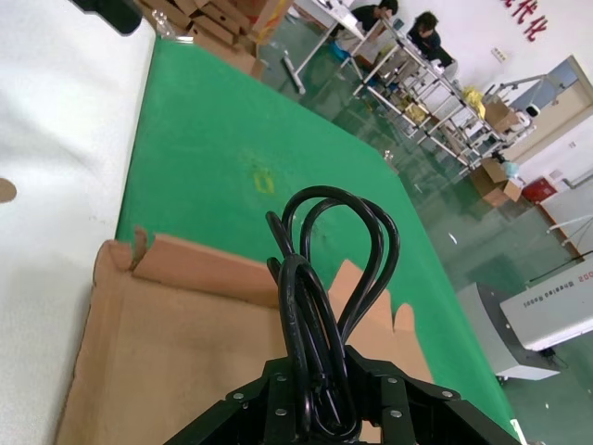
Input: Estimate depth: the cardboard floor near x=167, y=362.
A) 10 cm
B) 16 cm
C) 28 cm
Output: C)
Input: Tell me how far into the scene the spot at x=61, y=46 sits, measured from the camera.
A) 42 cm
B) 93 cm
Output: A)
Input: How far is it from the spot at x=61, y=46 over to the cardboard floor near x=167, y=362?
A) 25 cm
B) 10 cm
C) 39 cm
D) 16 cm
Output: C)
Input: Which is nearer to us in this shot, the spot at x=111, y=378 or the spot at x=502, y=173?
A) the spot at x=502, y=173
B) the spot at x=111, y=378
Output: B)
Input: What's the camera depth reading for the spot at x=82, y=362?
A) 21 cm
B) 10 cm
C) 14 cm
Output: A)
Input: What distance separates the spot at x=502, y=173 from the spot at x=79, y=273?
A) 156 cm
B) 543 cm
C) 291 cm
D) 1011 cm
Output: B)
